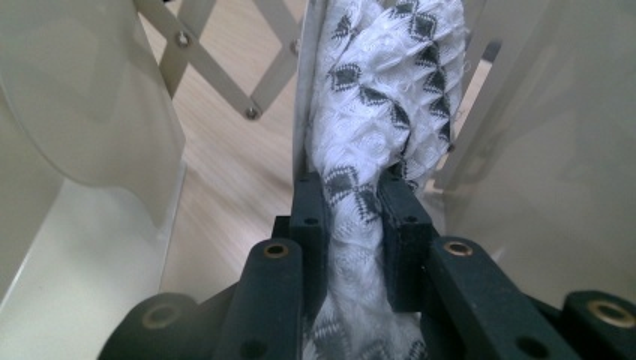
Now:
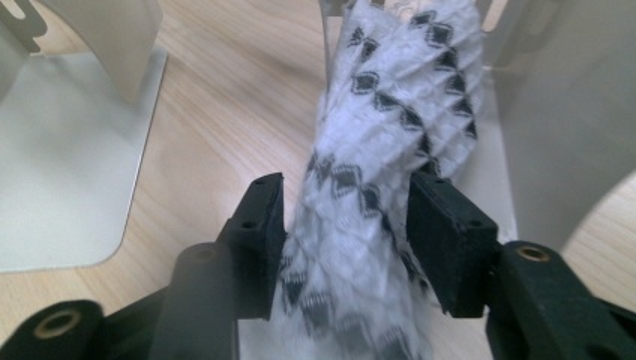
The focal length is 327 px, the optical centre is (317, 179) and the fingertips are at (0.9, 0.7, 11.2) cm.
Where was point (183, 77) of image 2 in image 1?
[198, 188]
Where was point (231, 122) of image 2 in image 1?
[236, 232]
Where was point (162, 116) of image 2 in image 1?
[181, 224]
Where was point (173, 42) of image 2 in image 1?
[190, 153]
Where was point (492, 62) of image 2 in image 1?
[444, 185]
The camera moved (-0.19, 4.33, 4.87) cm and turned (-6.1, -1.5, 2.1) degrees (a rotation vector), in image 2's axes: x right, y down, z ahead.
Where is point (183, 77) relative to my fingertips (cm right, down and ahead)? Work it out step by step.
Match in image 1: (198, 188)
Lens distortion: small
With the camera's turn undone = (198, 188) rotated by (6.1, 1.5, -2.1) degrees = (207, 157)
Parallax in y = 157 - 77 = 80 px
Pixels from centre = 157 - 179 = -22 px
Depth = (focal length * move down - pixels from centre * move ahead) / parallax = (327 * 4.33 - (-22) * 4.87) / 80 = (1415.91 - (-107.14)) / 80 = 1523.05 / 80 = 19.0 cm
Right of the camera = (x - centre x) * depth / focal length = (183 - 317) * 19.0 / 327 = -7.8 cm
Down from the camera = (y - centre y) * depth / focal length = (77 - 179) * 19.0 / 327 = -5.9 cm
From the fingertips = (right, down, depth) - fingertips = (-7.8, -5.9, 19.0) - (0.9, 0.7, 11.2) = (-8.7, -6.6, 7.8) cm
Between the fingers? no
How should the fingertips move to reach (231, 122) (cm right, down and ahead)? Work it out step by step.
Match in image 1: (236, 232)
Lens distortion: small
With the camera's turn undone = (236, 232) rotated by (6.1, 1.5, -2.1) degrees = (247, 199)
Parallax in y = 199 - 122 = 77 px
Pixels from centre = 199 - 179 = 20 px
Depth = (focal length * move down - pixels from centre * move ahead) / parallax = (327 * 4.33 - 20 * 4.87) / 77 = (1415.91 - 97.4) / 77 = 1318.51 / 77 = 17.1 cm
Right of the camera = (x - centre x) * depth / focal length = (231 - 317) * 17.1 / 327 = -4.5 cm
Down from the camera = (y - centre y) * depth / focal length = (122 - 179) * 17.1 / 327 = -3.0 cm
From the fingertips = (right, down, depth) - fingertips = (-4.5, -3.0, 17.1) - (0.9, 0.7, 11.2) = (-5.4, -3.7, 5.9) cm
Between the fingers? no
